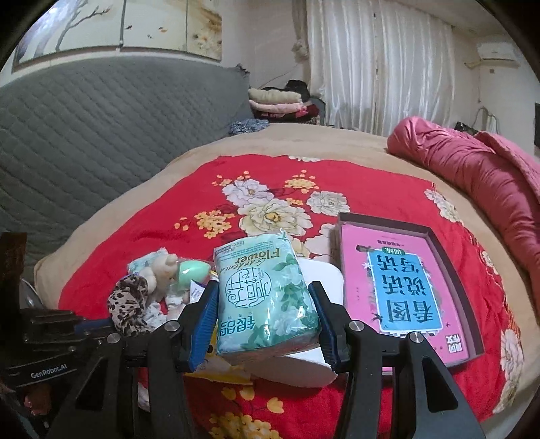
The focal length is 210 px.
**Is pixel <281, 317> more than 60 millimetres from where the picture was taken?**
Yes

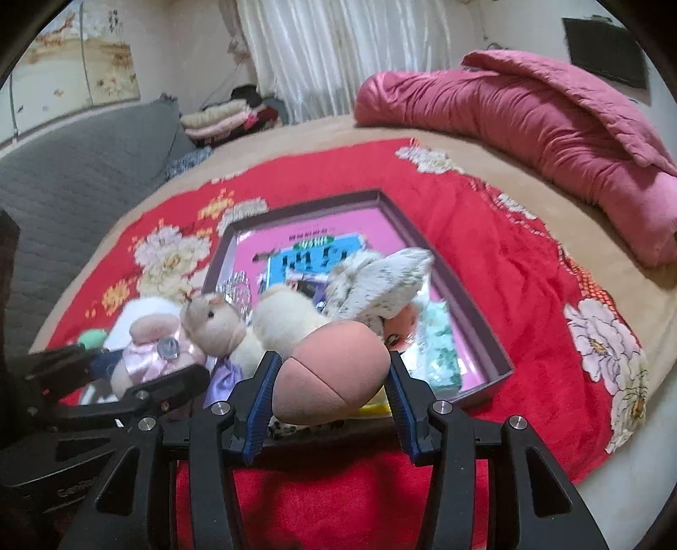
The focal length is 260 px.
**Is pixel <532, 138> more than 200 millimetres from where the picture was taken?**
Yes

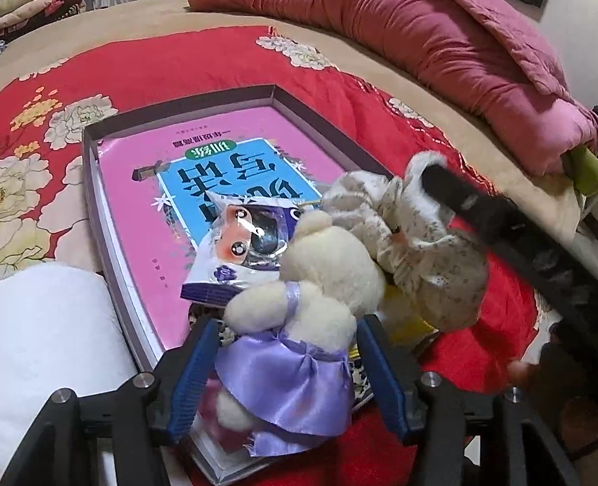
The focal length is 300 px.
**Is pixel <441, 264> more than 80 millimetres from where the picture was taken?**
Yes

